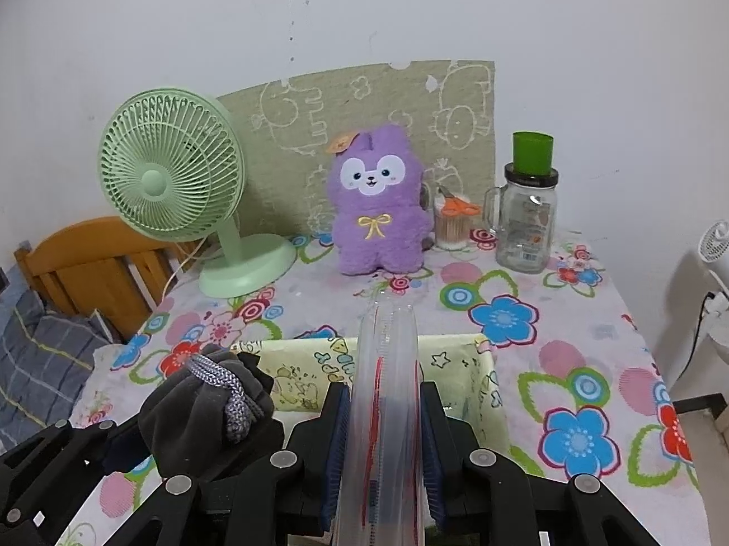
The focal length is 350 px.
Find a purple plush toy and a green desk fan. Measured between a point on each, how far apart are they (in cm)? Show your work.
Purple plush toy: at (382, 224), depth ≈ 44.3 cm
Green desk fan: at (170, 161), depth ≈ 31.2 cm
Gap in the image plane ≈ 24.5 cm
Depth gap = 44.3 - 31.2 = 13.1 cm
Straight-line distance = √(gap in the image plane² + depth gap²) = √(24.5² + 13.1²) = 27.8 cm
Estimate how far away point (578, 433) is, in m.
0.254
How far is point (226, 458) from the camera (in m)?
0.105
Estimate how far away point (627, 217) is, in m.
0.500
